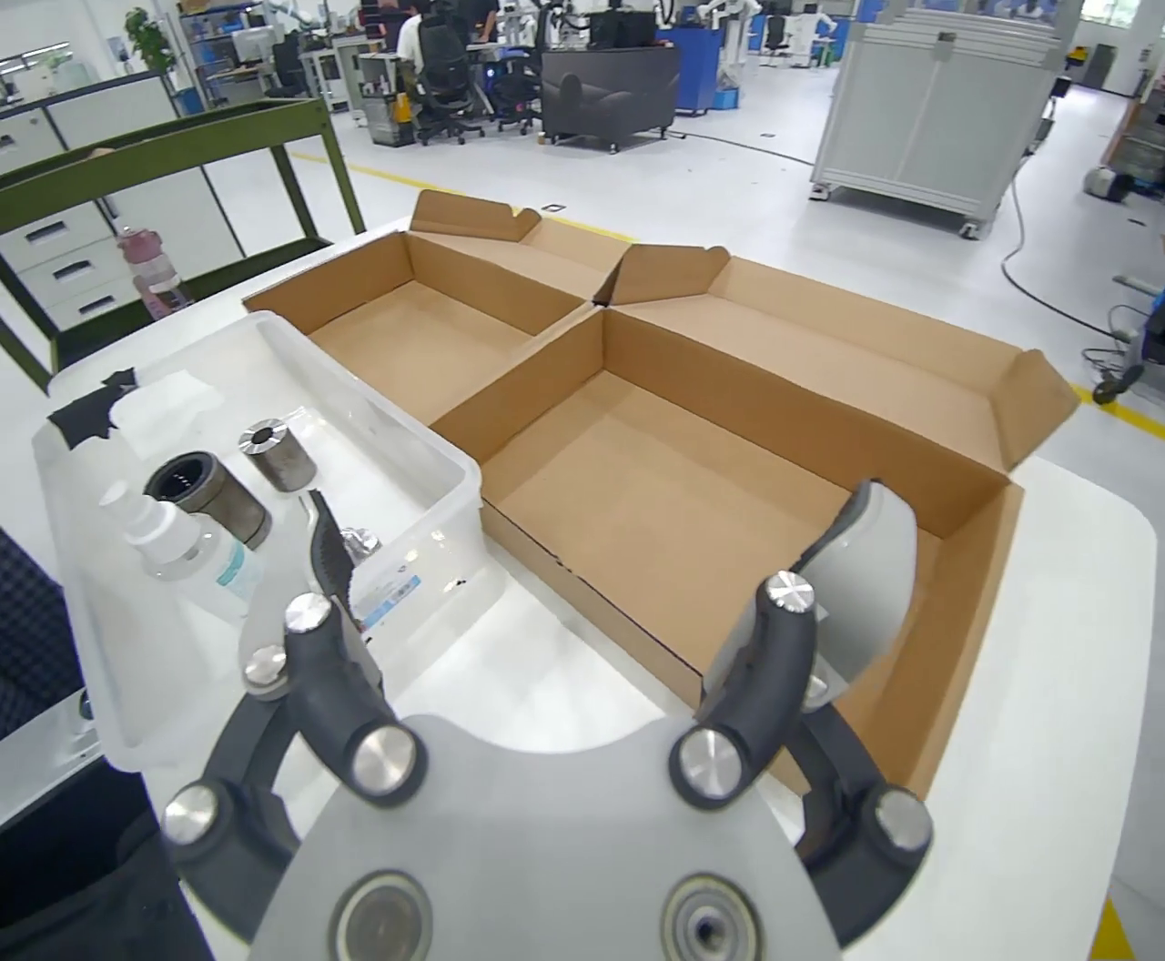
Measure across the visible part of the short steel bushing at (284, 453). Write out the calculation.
Physical size ≈ 3.6 cm
Opposite edges: (259, 471), (299, 443)
Size in the image = √((299 - 259)² + (471 - 443)²) = 49 px
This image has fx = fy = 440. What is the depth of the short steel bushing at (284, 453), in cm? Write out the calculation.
Depth = focal length × physical size / size in the image = 440 × 3.6 / 49 = 32.3 cm
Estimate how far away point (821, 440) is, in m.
0.314
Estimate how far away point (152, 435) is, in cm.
34.6
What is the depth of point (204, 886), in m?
0.054
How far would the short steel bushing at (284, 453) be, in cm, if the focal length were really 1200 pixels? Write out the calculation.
Depth = focal length × physical size / size in the image = 1200 × 3.6 / 49 = 88.2 cm
